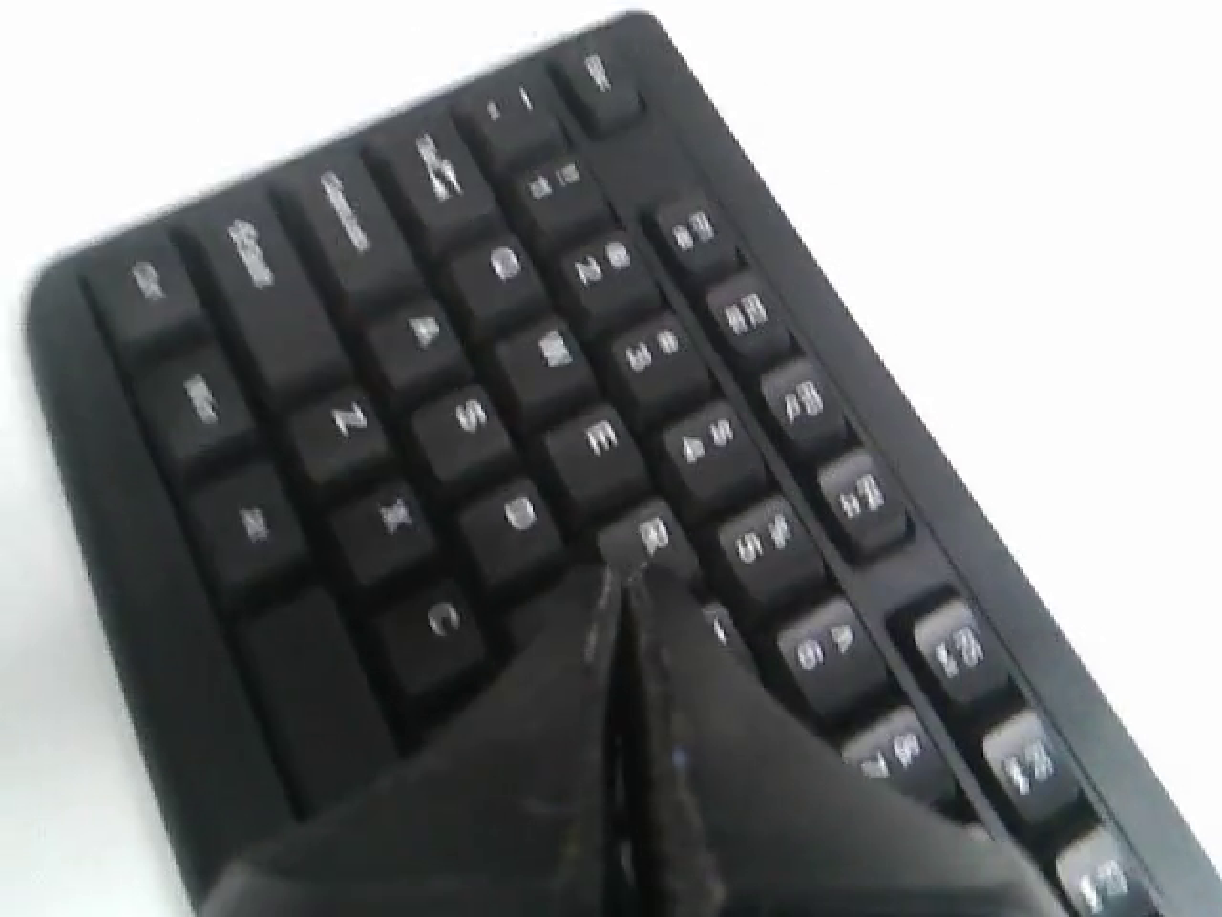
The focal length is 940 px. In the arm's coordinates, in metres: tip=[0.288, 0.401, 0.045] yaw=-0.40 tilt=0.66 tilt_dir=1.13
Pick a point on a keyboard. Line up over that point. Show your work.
Keyboard: pixel (503, 339)
Going straight down, the gripper lands at: (607, 693)
Gap right in the image ≈ -0.020 m
Gap up in the image ≈ 0.062 m
Image right, in the arm's axes = (cos(yaw), sin(yaw)) = (cos(-0.40), sin(-0.40)) = (0.921, -0.389)
Image up, in the arm's axes = (-sin(yaw), cos(yaw)) = (0.389, 0.921)
Move = gap right × image right + gap up × image up = -0.020 × (0.921, -0.389) + 0.062 × (0.389, 0.921) = (0.006, 0.065) m
Goal = tip + move = (0.288, 0.401) + (0.006, 0.065) = (0.294, 0.466) m
Distance to move = √(0.006² + 0.065²) = 0.065 m
Lined up to begin with (within 0.02 m)? 0.065 ≥ 0.02, so no
